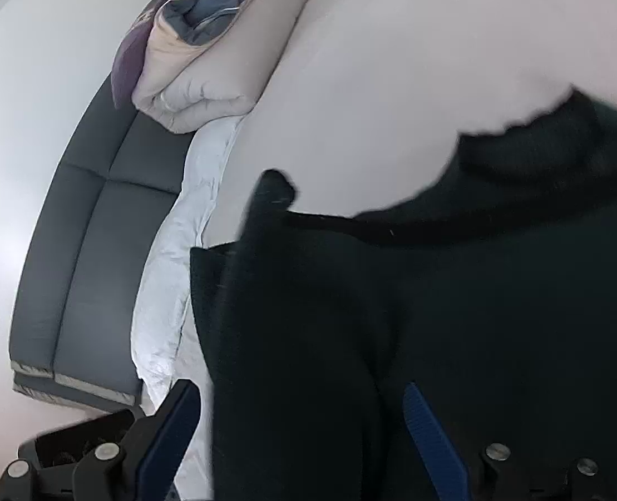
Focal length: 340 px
Q: What depth would a depth sensor at the camera report for the point at [146, 378]?
a) 60.3 in
b) 36.9 in
A: b
Q: Depth estimate for the point at [397, 187], please.
a) 20.3 in
b) 11.1 in
A: b
Q: How far into the scene is the point at [35, 261], counting from the camera?
a) 86.4 in
b) 43.7 in
c) 338.4 in
d) 171.0 in
A: b
Q: The point at [221, 7] is how far from the camera?
a) 16.5 in
b) 33.8 in
A: b
Q: The point at [35, 261] from the point at [508, 29], distance?
a) 106.2 in
b) 63.3 in
c) 37.7 in
d) 178.4 in
A: b
Q: Say which is nearer to the lens: the point at [455, 28] or the point at [76, 376].
a) the point at [455, 28]
b) the point at [76, 376]
A: a
Q: The point at [508, 29] is how far from the camera?
a) 3.8 in
b) 8.0 in
A: b
Q: Quick check: how far is the point at [76, 376] from the point at [221, 7]?
a) 127.0 in
b) 57.8 in
A: b
